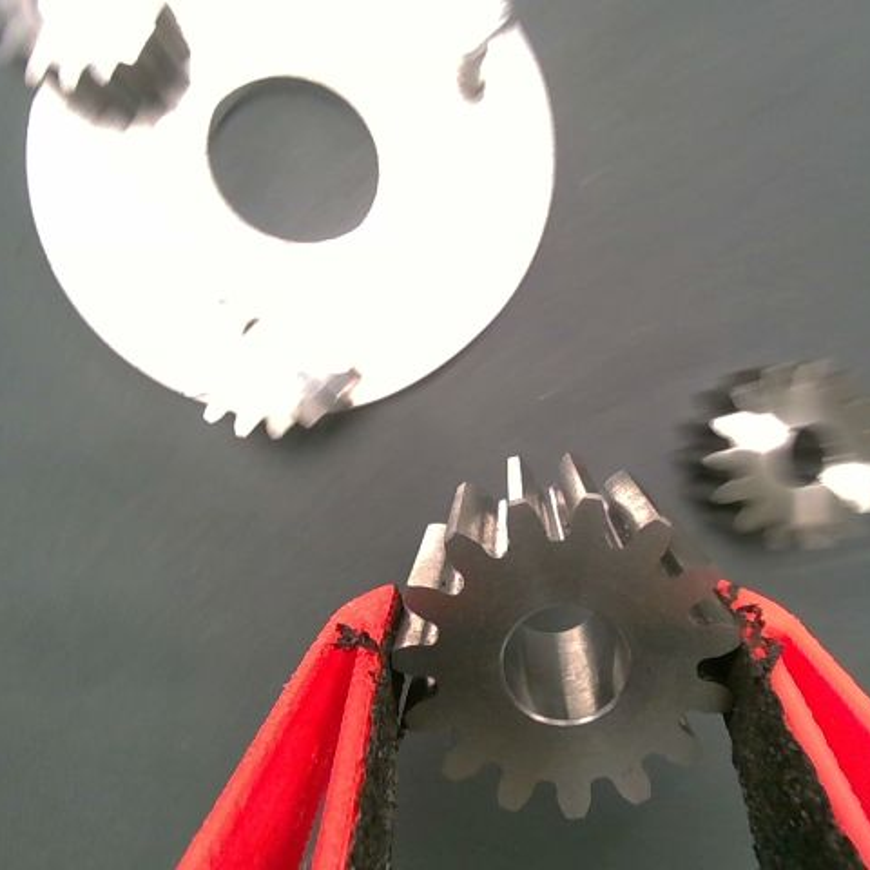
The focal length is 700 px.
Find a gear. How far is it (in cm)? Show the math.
Pixel: (568, 584)
Endpoints: (453, 733), (673, 534)
Size in the image = √((673 - 453)² + (733 - 534)²) = 297 px
Actual size ≈ 3.6 cm
Distance = focal length × actual size / size in the image = 700 × 3.6 / 297 = 8.5 cm
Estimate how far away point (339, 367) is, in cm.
19.0
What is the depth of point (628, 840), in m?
0.21
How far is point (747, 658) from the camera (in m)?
0.08
